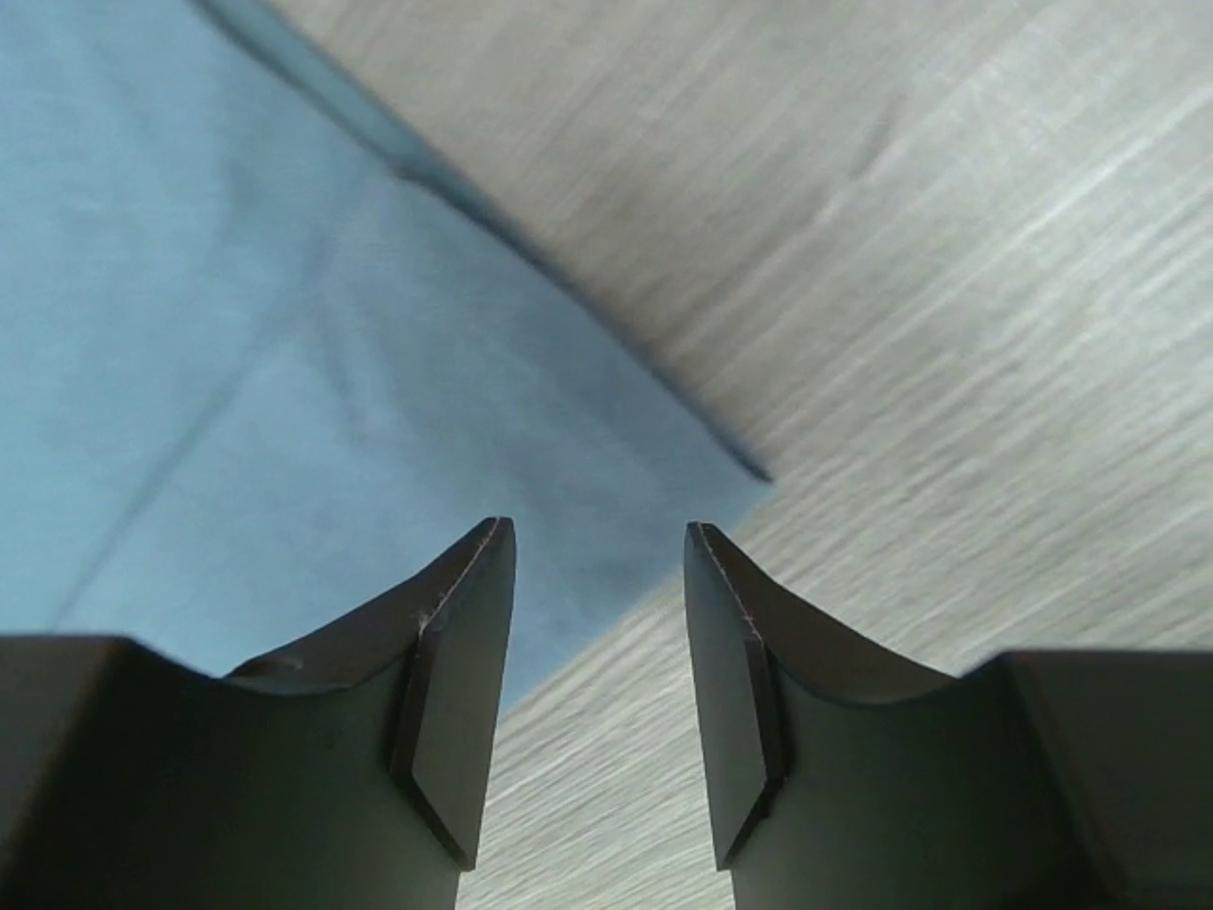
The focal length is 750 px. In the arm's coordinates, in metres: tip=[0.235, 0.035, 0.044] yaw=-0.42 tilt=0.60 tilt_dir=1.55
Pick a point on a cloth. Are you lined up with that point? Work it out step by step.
Cloth: at (289, 361)
Spot straight below the gripper: (631, 488)
Error right in the picture ≈ -0.089 m
Error up in the picture ≈ 0.027 m
Picture right, in the arm's axes = (cos(yaw), sin(yaw)) = (cos(-0.42), sin(-0.42)) = (0.913, -0.408)
Picture up, in the arm's axes = (-sin(yaw), cos(yaw)) = (0.408, 0.913)
Move = error right * picture right + error up * picture up = -0.089 * (0.913, -0.408) + 0.027 * (0.408, 0.913) = (-0.070, 0.061) m
Goal = tip + move = (0.235, 0.035) + (-0.070, 0.061) = (0.165, 0.096) m
Length of the move = sqrt((-0.070)^2 + 0.061^2) = 0.093 m
Lined up (within 0.02 m)? 0.093 >= 0.02, so no
